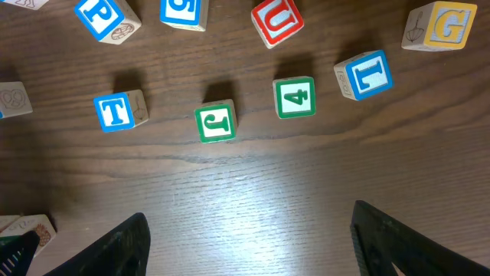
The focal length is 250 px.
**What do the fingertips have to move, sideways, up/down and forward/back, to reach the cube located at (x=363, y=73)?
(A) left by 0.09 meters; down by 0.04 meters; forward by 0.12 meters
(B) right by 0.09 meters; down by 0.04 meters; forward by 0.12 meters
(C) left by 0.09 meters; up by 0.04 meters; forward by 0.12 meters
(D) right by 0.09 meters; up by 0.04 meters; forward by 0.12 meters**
D

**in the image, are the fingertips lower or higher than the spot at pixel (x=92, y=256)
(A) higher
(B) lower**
A

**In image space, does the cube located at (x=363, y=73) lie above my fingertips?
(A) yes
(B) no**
A

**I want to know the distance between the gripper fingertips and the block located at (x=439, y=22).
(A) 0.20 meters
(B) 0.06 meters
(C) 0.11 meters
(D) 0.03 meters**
A

